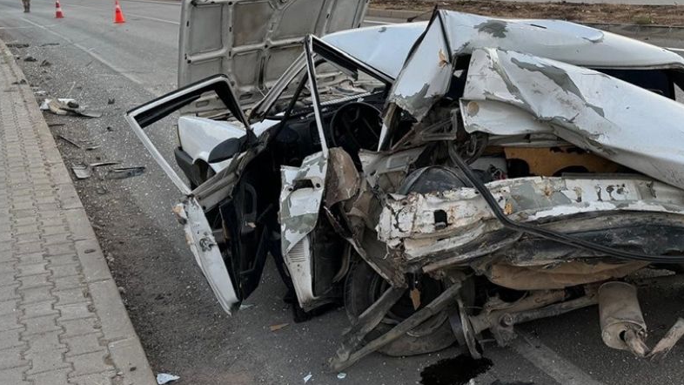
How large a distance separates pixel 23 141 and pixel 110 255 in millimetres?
3686

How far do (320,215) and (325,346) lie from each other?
2.54ft

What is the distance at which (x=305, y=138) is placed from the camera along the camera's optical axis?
4.21 metres

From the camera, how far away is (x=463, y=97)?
286 centimetres

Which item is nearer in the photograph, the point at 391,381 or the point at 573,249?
the point at 573,249

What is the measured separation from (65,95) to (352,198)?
9833 millimetres

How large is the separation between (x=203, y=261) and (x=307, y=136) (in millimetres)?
1082

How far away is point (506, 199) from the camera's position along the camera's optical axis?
266cm

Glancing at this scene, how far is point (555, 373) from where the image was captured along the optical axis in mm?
3045

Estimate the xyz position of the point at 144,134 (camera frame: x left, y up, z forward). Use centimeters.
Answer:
(106, 31, 403)

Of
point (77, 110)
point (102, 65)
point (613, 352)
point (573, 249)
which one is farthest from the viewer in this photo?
point (102, 65)

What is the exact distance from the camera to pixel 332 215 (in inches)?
120

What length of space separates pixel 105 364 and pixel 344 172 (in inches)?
55.9

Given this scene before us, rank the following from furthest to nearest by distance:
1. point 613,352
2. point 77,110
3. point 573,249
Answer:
1. point 77,110
2. point 613,352
3. point 573,249

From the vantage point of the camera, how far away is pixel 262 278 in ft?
14.3

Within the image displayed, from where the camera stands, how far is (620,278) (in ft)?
10.00

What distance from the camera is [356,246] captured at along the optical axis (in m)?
3.02

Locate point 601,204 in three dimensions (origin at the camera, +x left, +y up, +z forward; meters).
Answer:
(-0.98, -0.05, 2.64)

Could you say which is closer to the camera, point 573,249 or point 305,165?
point 573,249

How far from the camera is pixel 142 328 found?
3.91 meters

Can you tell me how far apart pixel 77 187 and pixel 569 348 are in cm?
480

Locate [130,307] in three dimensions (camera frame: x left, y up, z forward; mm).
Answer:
(1159, -638, 4168)
